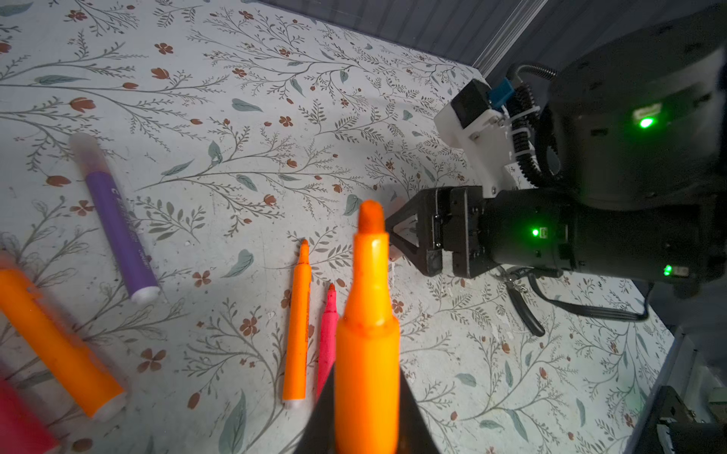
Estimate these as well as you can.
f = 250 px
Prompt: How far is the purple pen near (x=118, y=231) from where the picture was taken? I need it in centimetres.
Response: 17.2 centimetres

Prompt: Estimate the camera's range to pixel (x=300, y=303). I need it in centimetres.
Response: 20.3 centimetres

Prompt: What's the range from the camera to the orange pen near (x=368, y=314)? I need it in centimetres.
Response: 5.7 centimetres

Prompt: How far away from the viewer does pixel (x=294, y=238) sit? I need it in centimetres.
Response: 24.0 centimetres

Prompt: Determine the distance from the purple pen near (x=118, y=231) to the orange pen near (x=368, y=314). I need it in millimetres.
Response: 202 millimetres

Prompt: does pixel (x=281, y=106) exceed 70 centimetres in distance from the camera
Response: no

